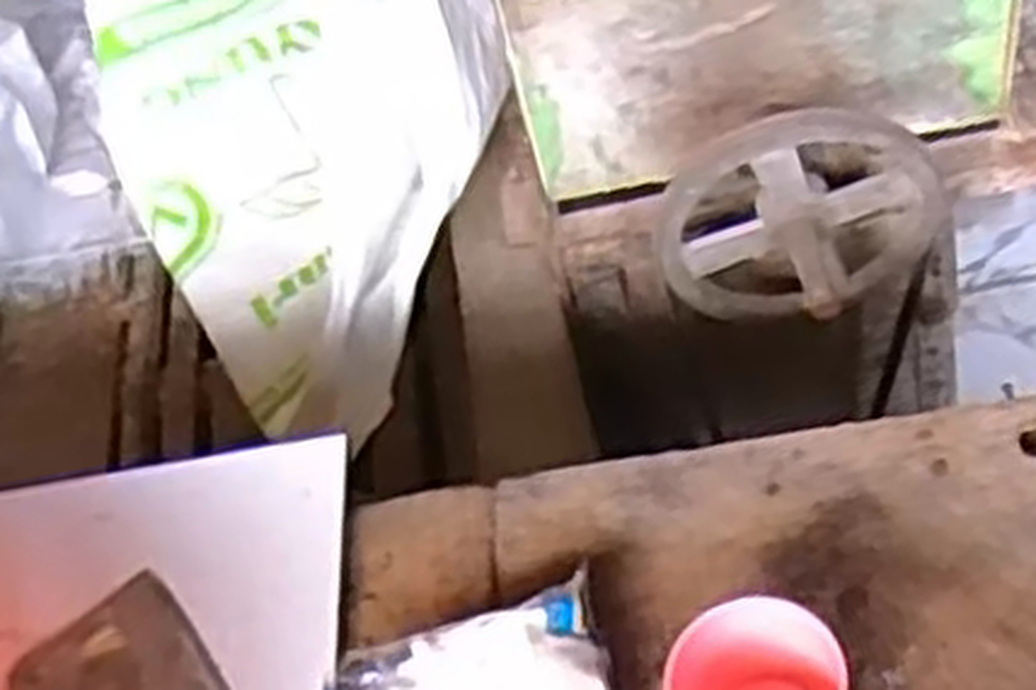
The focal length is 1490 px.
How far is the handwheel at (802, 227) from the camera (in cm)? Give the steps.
Edges: (659, 214), (951, 214)
True size ≈ 20.1 cm
Apparent size = 951 − 659 = 292 px
Depth = focal length × true size / apparent size = 1490 × 20.1 / 292 = 102.6 cm
